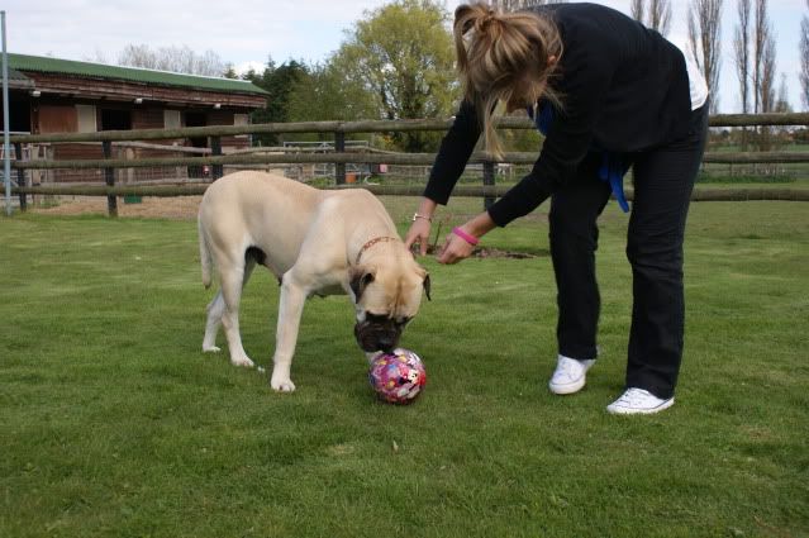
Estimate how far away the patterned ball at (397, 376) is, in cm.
394.7
